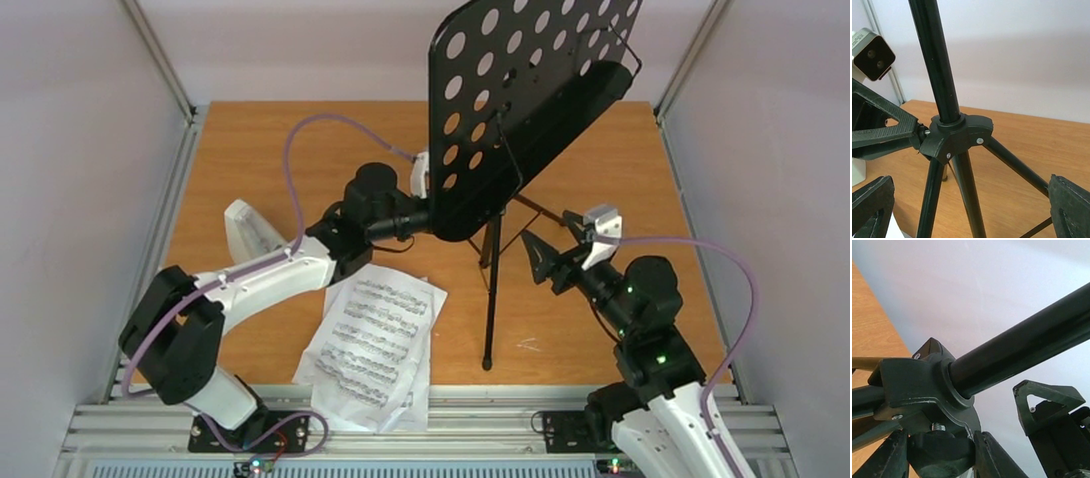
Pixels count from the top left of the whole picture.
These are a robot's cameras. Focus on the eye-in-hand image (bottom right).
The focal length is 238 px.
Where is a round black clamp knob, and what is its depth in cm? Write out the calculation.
Location: (940, 450)
Edge pixels: (907, 455), (975, 455)
Span in pixels = 975 - 907 = 68 px
True span ≈ 2.5 cm
Distance = focal length × true span / span in pixels = 238 × 2.5 / 68 = 8.8 cm
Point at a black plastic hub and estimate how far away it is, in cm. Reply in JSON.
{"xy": [923, 392], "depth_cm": 9.5}
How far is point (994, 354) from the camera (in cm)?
9.8
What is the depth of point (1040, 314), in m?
0.093
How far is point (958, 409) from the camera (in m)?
0.107
